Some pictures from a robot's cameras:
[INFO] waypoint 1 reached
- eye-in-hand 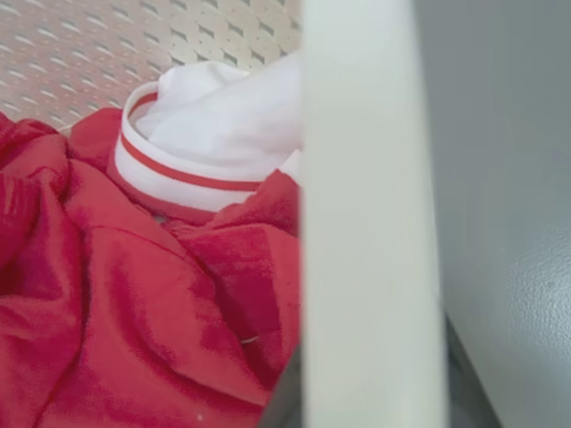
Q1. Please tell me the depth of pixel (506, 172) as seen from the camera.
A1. 16.7 centimeters

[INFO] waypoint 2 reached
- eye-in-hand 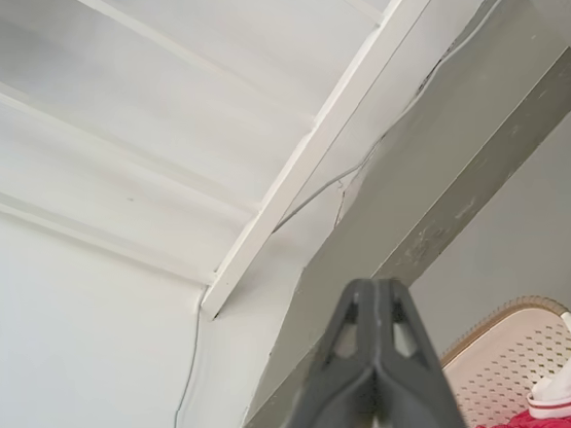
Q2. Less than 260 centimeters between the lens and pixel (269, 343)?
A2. yes

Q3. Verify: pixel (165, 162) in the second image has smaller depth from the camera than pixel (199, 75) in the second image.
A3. yes

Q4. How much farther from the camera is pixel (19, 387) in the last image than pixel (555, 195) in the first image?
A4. 72.5 centimeters

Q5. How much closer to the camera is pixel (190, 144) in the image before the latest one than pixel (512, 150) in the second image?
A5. 50.5 centimeters

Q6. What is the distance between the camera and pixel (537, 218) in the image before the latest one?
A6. 16.0 centimeters

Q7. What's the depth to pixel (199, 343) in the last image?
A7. 99.7 centimeters

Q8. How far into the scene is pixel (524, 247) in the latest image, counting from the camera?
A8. 61.3 centimeters

